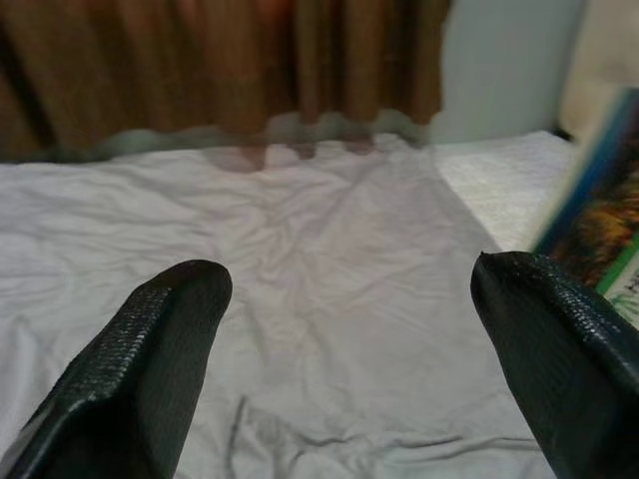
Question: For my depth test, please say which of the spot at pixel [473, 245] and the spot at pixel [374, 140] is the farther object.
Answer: Looks like the spot at pixel [374, 140].

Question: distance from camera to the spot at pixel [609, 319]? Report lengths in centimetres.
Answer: About 6.5 centimetres.

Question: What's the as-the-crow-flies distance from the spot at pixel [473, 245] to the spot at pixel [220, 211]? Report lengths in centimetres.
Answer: Around 47.0 centimetres.

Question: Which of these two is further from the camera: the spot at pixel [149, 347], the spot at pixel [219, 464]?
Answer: That would be the spot at pixel [219, 464].

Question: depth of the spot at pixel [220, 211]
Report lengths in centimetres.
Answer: The depth is 78.7 centimetres.

